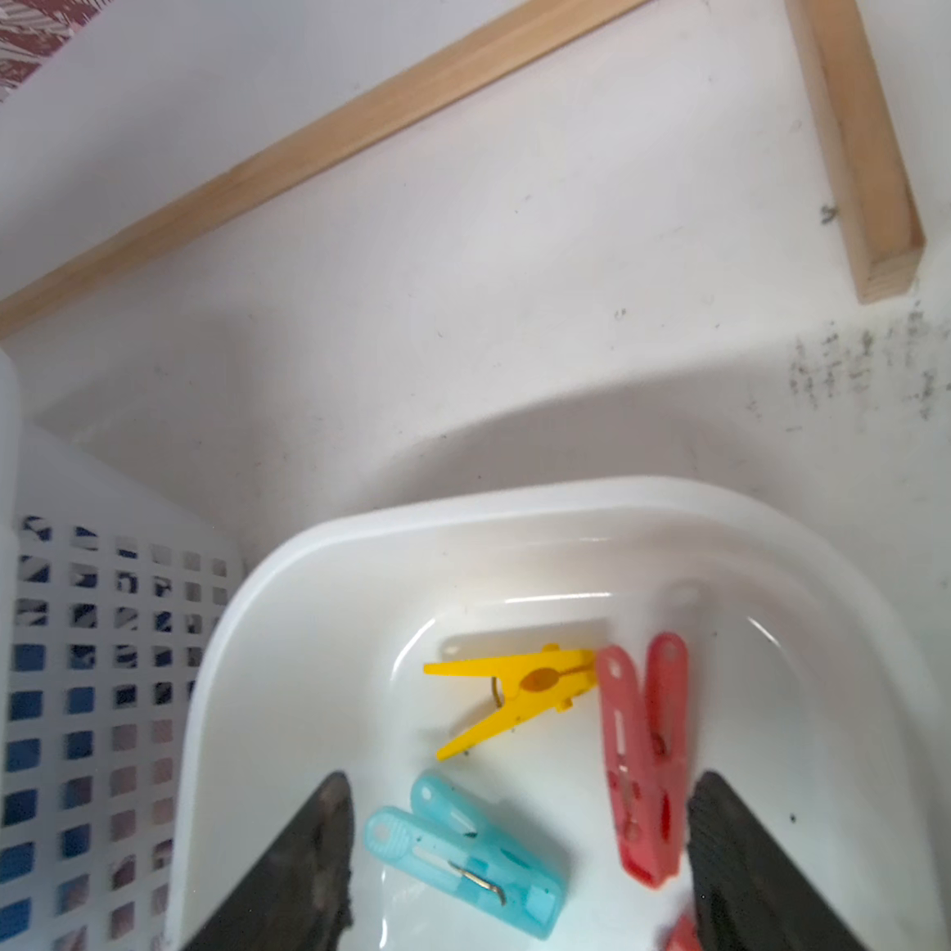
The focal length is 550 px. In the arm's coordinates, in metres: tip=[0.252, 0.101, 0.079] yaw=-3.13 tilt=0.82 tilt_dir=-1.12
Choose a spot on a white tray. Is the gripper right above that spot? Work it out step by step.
White tray: at (282, 611)
Spot straight below the gripper: (612, 743)
Gap right in the image ~ -0.075 m
Gap up in the image ~ 0.031 m
Image right, in the arm's axes = (cos(yaw), sin(yaw)) = (cos(-3.13), sin(-3.13)) = (-1.000, -0.012)
Image up, in the arm's axes = (-sin(yaw), cos(yaw)) = (0.012, -1.000)
Move = gap right * image right + gap up * image up = -0.075 * (-1.000, -0.012) + 0.031 * (0.012, -1.000) = (0.075, -0.030) m
Target = tip + move = (0.252, 0.101) + (0.075, -0.030) = (0.327, 0.071) m
Length of the move = sqrt(0.075**2 + (-0.030)**2) = 0.081 m
Lined up (within 0.02 m)? 0.081 >= 0.02, so no
